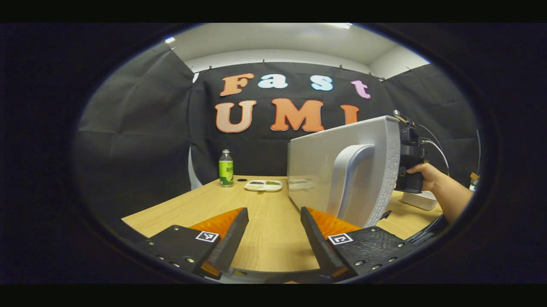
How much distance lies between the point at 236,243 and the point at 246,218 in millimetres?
49

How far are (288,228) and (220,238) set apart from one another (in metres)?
0.230

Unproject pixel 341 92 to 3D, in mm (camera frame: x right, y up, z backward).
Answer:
(513, 558, -844)

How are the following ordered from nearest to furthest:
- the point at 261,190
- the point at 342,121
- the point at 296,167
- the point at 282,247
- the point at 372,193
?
the point at 372,193 < the point at 282,247 < the point at 296,167 < the point at 261,190 < the point at 342,121

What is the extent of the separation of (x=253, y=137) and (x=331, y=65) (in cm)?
101.6

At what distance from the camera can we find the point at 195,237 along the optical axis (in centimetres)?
6.7

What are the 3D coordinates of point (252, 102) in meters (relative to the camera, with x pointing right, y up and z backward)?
(-0.156, 0.454, -0.920)

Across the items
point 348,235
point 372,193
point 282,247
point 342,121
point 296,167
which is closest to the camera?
point 348,235

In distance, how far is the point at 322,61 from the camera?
0.899m

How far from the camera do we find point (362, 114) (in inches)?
31.83

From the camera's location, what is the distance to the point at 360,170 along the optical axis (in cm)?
13.4

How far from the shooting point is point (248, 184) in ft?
2.000

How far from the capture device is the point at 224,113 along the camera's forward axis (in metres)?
0.932

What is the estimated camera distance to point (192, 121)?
90.2 cm

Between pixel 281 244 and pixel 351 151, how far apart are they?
0.705 feet

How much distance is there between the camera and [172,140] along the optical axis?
737 millimetres

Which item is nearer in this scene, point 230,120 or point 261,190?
point 261,190

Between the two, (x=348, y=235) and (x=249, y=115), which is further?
(x=249, y=115)

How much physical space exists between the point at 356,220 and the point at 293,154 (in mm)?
326

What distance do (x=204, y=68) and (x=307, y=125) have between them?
1217 mm

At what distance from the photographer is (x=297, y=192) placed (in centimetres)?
37.2

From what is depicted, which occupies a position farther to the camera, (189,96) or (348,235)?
(189,96)

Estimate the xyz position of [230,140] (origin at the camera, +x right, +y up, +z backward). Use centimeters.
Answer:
(-31.0, 13.4, -94.0)
